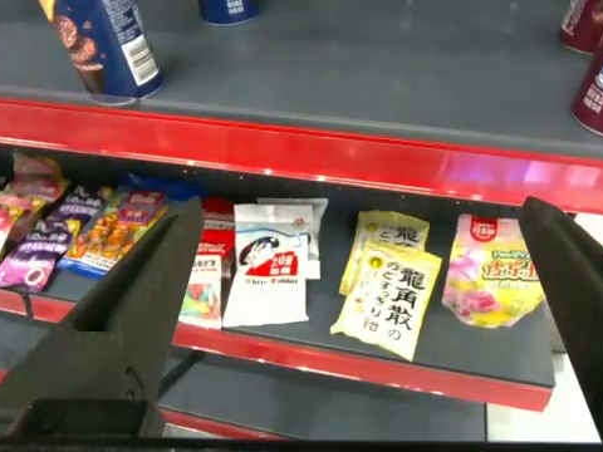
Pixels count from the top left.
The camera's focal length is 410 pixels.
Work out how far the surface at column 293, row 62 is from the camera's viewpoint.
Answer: In this image, the depth of the surface at column 293, row 62 is roughly 393 millimetres.
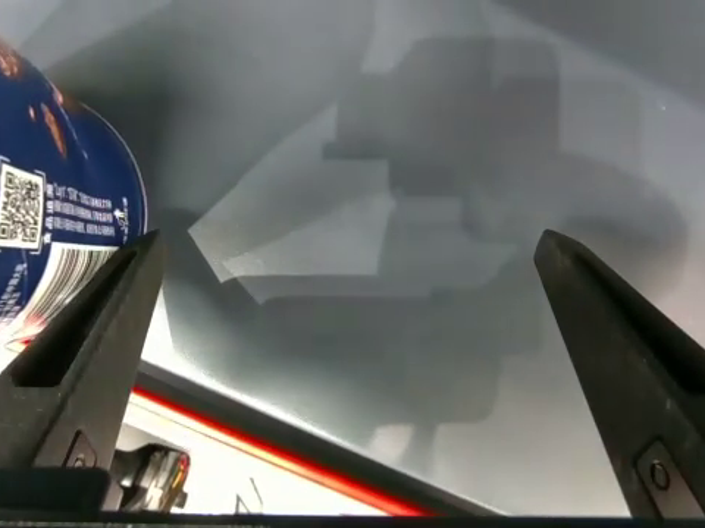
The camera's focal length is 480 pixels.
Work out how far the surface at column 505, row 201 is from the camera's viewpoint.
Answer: In this image, the depth of the surface at column 505, row 201 is roughly 153 millimetres.
